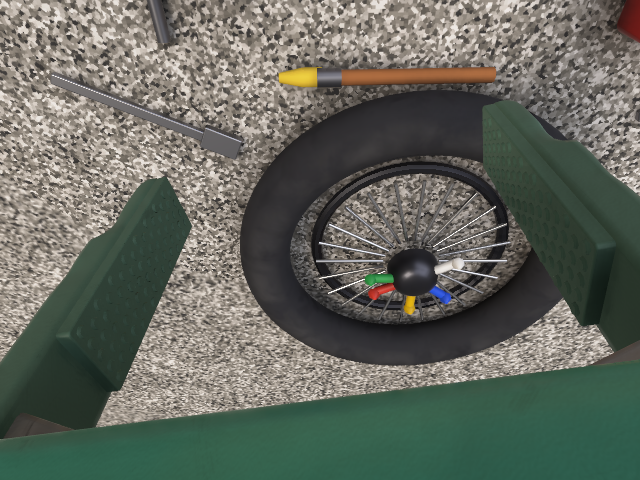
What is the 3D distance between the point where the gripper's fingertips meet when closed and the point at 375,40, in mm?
345

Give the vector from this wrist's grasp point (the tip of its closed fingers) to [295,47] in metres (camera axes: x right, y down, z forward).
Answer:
(-0.026, -0.176, 0.295)

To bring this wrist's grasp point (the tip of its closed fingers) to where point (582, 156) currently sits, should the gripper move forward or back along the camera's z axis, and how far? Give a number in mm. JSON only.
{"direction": "back", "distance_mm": 49}

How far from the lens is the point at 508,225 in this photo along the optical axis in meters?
0.573

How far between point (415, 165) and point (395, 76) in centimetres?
11.5

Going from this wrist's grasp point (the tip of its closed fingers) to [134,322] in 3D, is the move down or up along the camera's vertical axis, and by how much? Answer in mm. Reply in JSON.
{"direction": "down", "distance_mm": 45}

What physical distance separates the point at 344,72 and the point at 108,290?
1.271 feet

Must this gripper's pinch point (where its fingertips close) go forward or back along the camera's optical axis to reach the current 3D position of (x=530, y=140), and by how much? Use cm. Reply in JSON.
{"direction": "back", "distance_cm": 3.8}

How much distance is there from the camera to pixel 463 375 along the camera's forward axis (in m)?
0.839

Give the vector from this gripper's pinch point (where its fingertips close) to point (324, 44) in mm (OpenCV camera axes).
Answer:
(4, -178, 292)

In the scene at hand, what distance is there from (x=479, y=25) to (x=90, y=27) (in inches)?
15.36

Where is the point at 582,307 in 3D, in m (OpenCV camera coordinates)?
(0.052, 0.013, 0.085)

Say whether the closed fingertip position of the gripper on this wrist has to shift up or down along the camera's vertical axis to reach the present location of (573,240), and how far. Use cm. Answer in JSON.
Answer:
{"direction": "down", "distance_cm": 2.3}

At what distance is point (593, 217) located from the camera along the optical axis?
80mm

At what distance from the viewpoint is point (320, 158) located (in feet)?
1.478

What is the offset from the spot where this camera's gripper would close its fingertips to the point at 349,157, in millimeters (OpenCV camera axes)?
(30, -63, 301)

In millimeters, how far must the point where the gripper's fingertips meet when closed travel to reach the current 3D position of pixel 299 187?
330

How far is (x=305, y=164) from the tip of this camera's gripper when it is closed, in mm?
319

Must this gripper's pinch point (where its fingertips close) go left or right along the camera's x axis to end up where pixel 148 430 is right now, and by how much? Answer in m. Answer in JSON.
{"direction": "left", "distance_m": 0.022}

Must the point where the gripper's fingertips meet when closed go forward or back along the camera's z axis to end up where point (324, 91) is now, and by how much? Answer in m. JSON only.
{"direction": "forward", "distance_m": 0.325}
